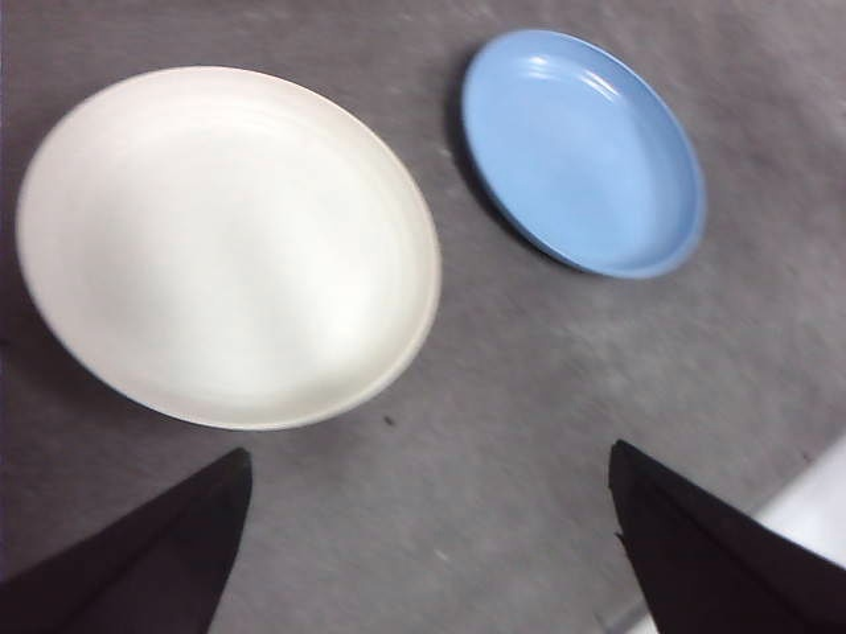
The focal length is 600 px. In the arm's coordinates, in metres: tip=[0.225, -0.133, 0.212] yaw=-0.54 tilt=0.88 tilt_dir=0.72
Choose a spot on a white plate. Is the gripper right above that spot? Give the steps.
White plate: at (228, 245)
Going straight down, the gripper lands at: (295, 552)
Gap right in the picture ≈ -0.053 m
Gap up in the picture ≈ 0.152 m
Picture right, in the arm's axes = (cos(yaw), sin(yaw)) = (cos(-0.54), sin(-0.54)) = (0.858, -0.514)
Picture up, in the arm's axes = (-sin(yaw), cos(yaw)) = (0.514, 0.858)
Move = gap right * picture right + gap up * picture up = -0.053 * (0.858, -0.514) + 0.152 * (0.514, 0.858) = (0.033, 0.158) m
Goal = tip + move = (0.225, -0.133) + (0.033, 0.158) = (0.258, 0.025) m
Distance to move = sqrt(0.033^2 + 0.158^2) = 0.161 m
Lined up (within 0.02 m)? 0.161 >= 0.02, so no
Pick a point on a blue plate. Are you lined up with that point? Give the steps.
Blue plate: at (586, 159)
Going straight down, the gripper lands at: (295, 552)
Gap right in the picture ≈ 0.188 m
Gap up in the picture ≈ 0.283 m
Picture right, in the arm's axes = (cos(yaw), sin(yaw)) = (cos(-0.54), sin(-0.54)) = (0.858, -0.514)
Picture up, in the arm's axes = (-sin(yaw), cos(yaw)) = (0.514, 0.858)
Move = gap right * picture right + gap up * picture up = 0.188 * (0.858, -0.514) + 0.283 * (0.514, 0.858) = (0.307, 0.146) m
Goal = tip + move = (0.225, -0.133) + (0.307, 0.146) = (0.532, 0.013) m
Distance to move = sqrt(0.307^2 + 0.146^2) = 0.340 m
Lined up (within 0.02 m)? 0.340 >= 0.02, so no
